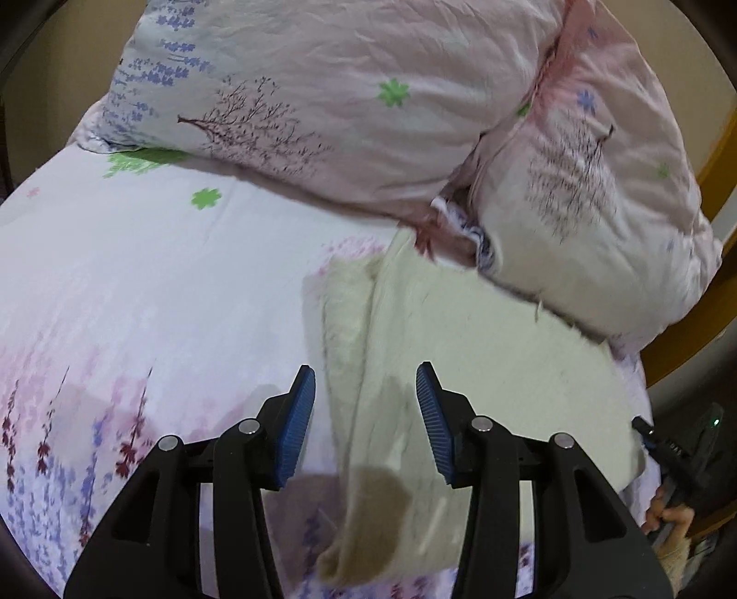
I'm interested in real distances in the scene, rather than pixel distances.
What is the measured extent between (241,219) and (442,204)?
17.7 centimetres

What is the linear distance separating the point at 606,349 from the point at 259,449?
544 millimetres

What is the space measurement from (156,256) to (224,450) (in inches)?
5.61

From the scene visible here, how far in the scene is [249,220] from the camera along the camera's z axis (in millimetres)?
194

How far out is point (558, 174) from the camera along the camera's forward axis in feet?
0.674

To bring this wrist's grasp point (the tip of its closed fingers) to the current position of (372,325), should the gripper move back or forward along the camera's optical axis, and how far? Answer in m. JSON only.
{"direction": "forward", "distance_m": 0.026}

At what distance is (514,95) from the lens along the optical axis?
18.3 cm

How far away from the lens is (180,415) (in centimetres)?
10.5

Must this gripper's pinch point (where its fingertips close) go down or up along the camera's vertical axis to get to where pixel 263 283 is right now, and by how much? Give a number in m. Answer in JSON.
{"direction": "up", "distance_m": 0.045}

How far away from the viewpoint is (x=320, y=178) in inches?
8.44

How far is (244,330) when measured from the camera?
14.8 cm

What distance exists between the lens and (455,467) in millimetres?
62

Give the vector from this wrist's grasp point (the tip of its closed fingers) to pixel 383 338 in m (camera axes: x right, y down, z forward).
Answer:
(0.008, -0.013, 0.024)

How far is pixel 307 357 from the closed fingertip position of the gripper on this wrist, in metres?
0.043

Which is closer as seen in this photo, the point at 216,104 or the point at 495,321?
the point at 216,104

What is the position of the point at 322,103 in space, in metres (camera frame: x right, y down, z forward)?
(-0.032, -0.138, 0.165)

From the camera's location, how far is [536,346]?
0.239m

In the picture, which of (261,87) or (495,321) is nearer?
(261,87)

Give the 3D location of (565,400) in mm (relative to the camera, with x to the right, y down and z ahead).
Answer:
(198, 101, 222)

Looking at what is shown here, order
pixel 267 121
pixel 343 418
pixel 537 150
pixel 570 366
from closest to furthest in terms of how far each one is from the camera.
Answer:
pixel 343 418
pixel 267 121
pixel 537 150
pixel 570 366

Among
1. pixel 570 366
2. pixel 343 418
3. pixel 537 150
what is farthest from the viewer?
pixel 570 366

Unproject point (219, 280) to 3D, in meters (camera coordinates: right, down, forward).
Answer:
(-0.090, -0.011, 0.157)

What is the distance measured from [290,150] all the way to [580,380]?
0.379 m

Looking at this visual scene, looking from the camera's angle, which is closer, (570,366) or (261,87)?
(261,87)

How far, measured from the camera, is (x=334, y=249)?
0.219 metres

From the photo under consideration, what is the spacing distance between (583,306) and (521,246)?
0.136m

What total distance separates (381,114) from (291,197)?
0.338 ft
